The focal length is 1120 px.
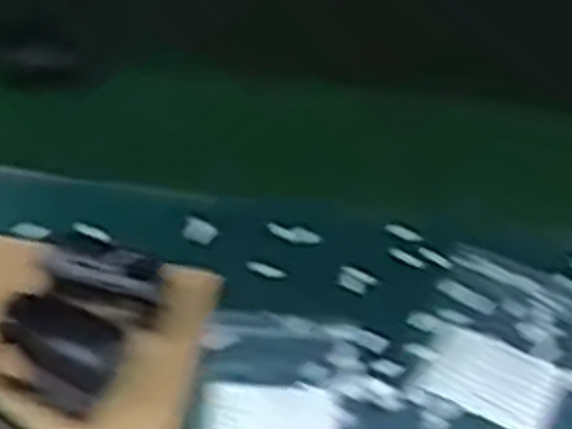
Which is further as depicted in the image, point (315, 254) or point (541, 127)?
point (541, 127)

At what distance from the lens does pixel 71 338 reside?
2.026 feet

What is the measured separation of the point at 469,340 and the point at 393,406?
66 mm

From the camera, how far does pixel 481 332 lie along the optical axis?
0.665 metres

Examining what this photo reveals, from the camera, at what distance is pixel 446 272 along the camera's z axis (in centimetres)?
69.5

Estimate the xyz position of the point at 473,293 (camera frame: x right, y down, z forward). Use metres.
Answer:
(0.113, 0.048, 0.686)

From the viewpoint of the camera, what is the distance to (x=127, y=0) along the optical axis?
3.708 ft

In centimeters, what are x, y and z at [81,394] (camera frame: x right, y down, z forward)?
(-11.3, 10.0, 61.1)

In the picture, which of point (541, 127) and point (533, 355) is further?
point (541, 127)

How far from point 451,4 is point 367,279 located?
1.289 feet

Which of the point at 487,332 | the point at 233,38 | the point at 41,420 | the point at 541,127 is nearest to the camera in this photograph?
the point at 41,420

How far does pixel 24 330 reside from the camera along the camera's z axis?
613mm

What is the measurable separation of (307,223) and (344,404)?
0.431 feet

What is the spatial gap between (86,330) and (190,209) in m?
0.126

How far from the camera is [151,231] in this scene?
2.264 ft

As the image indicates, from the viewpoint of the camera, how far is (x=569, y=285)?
69.0 centimetres

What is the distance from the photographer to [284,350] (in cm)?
65.1

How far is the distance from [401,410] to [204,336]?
120mm

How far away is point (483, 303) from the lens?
2.238 ft

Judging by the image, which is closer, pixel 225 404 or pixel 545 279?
pixel 225 404

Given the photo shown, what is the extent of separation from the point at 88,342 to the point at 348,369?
0.149 metres

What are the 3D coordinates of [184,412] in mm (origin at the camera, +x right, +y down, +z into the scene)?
(-56, 109, 613)

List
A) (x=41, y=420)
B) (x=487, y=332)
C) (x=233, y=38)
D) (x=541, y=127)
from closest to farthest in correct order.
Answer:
(x=41, y=420), (x=487, y=332), (x=541, y=127), (x=233, y=38)
